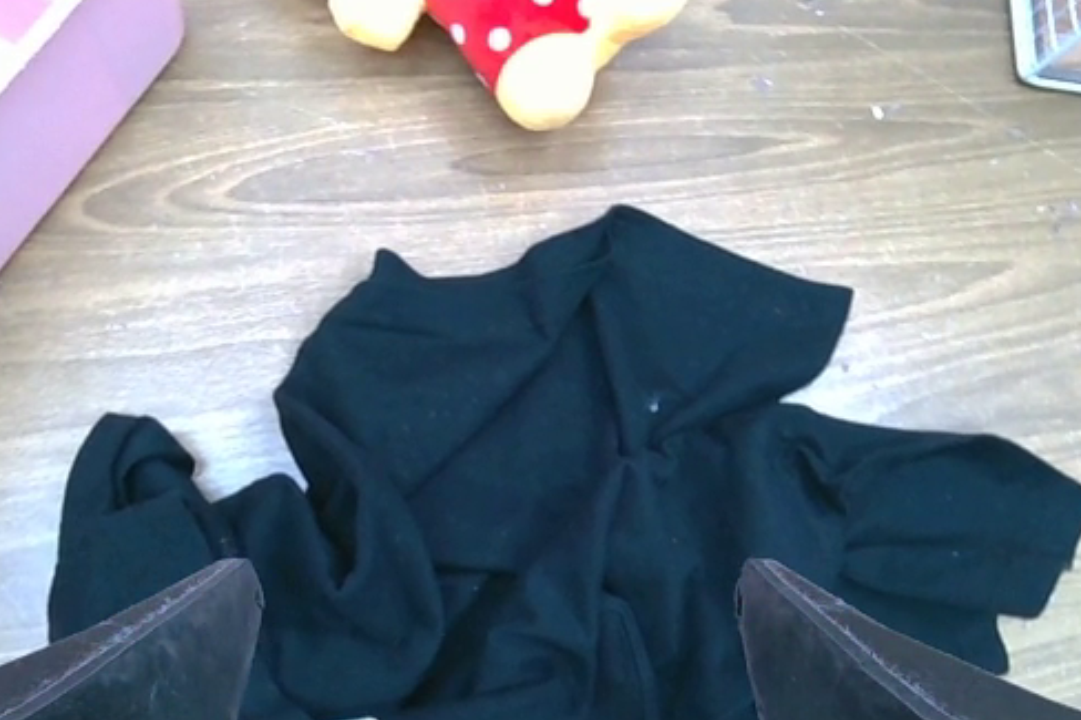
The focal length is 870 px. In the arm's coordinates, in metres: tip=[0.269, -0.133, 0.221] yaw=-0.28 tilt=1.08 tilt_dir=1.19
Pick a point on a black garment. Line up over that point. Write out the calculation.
Black garment: at (552, 450)
Where the gripper would land: (431, 614)
Error right in the image: about 0.050 m
Error up in the image: about 0.066 m
Image right, in the arm's axes = (cos(yaw), sin(yaw)) = (cos(-0.28), sin(-0.28)) = (0.961, -0.276)
Image up, in the arm's axes = (-sin(yaw), cos(yaw)) = (0.276, 0.961)
Move = error right * image right + error up * image up = 0.050 * (0.961, -0.276) + 0.066 * (0.276, 0.961) = (0.066, 0.050) m
Target = tip + move = (0.269, -0.133) + (0.066, 0.050) = (0.335, -0.083) m
Length of the move = sqrt(0.066^2 + 0.050^2) = 0.083 m
Lined up already (within 0.02 m)? 0.083 >= 0.02, so no
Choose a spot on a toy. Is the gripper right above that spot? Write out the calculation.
Toy: at (537, 7)
Where the gripper would land: (431, 614)
Error right in the image: about 0.036 m
Error up in the image: about 0.232 m
Image right, in the arm's axes = (cos(yaw), sin(yaw)) = (cos(-0.28), sin(-0.28)) = (0.961, -0.276)
Image up, in the arm's axes = (-sin(yaw), cos(yaw)) = (0.276, 0.961)
Move = error right * image right + error up * image up = 0.036 * (0.961, -0.276) + 0.232 * (0.276, 0.961) = (0.099, 0.213) m
Target = tip + move = (0.269, -0.133) + (0.099, 0.213) = (0.368, 0.080) m
Length of the move = sqrt(0.099^2 + 0.213^2) = 0.235 m
Lined up (within 0.02 m)? 0.235 >= 0.02, so no
